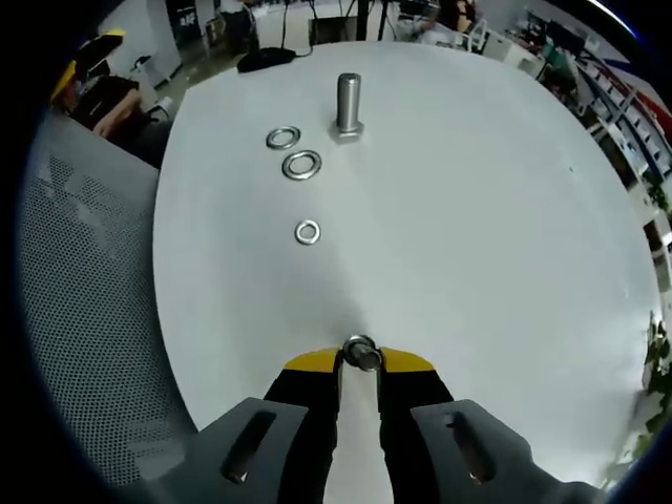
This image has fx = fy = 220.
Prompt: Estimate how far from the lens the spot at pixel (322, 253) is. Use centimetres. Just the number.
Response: 16

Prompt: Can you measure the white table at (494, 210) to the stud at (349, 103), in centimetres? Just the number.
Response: 16

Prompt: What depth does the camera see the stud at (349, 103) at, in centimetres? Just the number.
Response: 16

